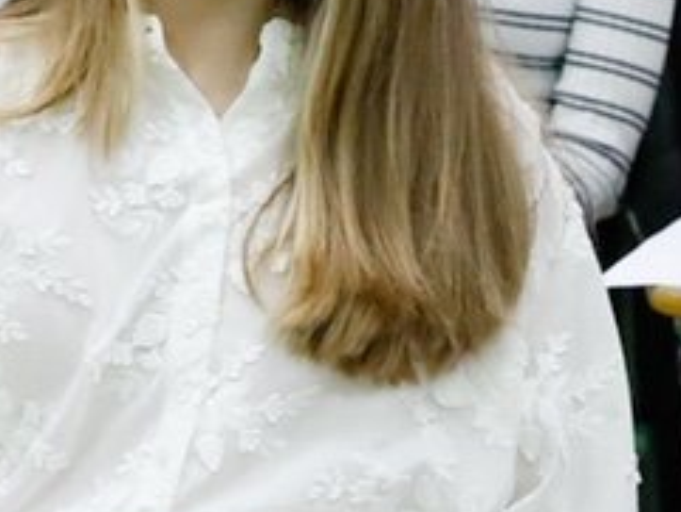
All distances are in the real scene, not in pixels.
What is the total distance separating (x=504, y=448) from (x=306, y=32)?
309 millimetres

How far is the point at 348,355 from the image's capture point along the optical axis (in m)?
2.06

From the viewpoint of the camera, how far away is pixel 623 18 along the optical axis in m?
3.08

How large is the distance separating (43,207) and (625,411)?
15.5 inches

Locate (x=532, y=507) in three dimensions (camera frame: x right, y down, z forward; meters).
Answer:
(0.12, 0.16, 2.11)

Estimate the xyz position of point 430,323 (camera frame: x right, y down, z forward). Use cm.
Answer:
(6, 4, 207)

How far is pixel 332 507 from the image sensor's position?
2051 millimetres

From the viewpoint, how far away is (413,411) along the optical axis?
6.82ft

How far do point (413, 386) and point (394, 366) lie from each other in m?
0.02

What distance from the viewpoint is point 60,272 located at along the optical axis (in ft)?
6.82

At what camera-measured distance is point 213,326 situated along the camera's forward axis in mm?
2075

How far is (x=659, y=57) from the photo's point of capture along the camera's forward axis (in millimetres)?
3088

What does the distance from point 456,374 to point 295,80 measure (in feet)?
0.74

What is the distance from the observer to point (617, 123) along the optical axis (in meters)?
3.07

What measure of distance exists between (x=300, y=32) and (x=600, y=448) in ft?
1.10

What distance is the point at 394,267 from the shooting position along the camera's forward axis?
6.74 ft

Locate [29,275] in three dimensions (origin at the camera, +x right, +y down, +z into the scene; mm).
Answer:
(-195, 13, 2076)

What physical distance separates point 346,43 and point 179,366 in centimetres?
24
